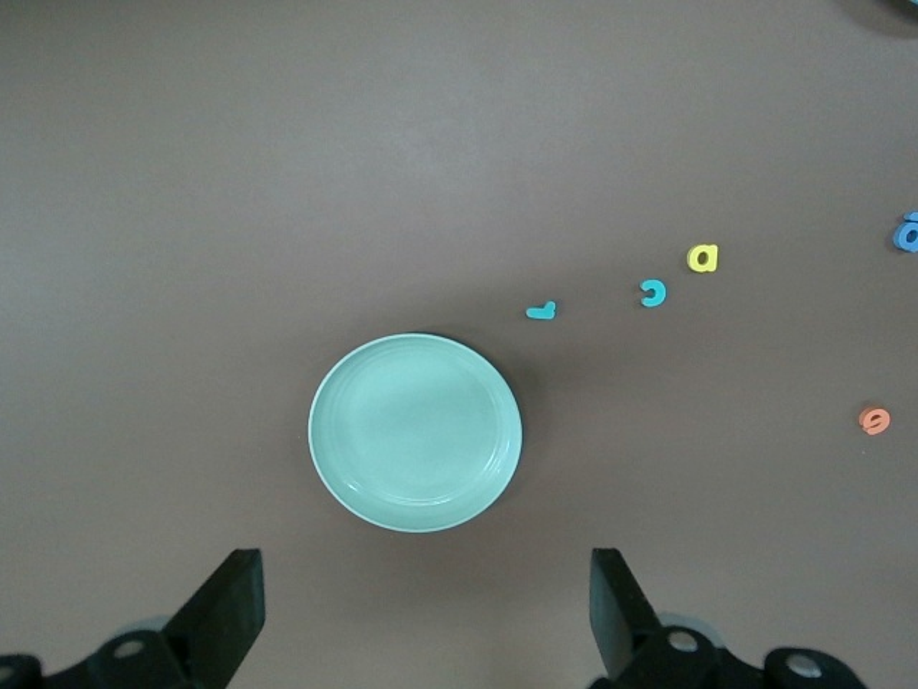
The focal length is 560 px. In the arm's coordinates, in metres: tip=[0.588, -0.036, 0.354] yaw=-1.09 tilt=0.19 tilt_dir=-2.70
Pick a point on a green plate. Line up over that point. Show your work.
Green plate: at (415, 431)
Going straight down, the gripper lands at: (454, 311)
Offset right in the picture: about -0.040 m
Offset up in the picture: about -0.116 m
Picture right, in the arm's axes = (cos(yaw), sin(yaw)) = (cos(-1.09), sin(-1.09)) = (0.462, -0.887)
Picture up, in the arm's axes = (-sin(yaw), cos(yaw)) = (0.887, 0.462)
Move = offset right * picture right + offset up * picture up = -0.040 * (0.462, -0.887) + (-0.116) * (0.887, 0.462) = (-0.121, -0.018) m
Target = tip + move = (0.588, -0.036) + (-0.121, -0.018) = (0.467, -0.054) m
Length of the move = sqrt((-0.121)^2 + (-0.018)^2) = 0.122 m
Lined up before the move (within 0.02 m)? 0.122 >= 0.02, so no
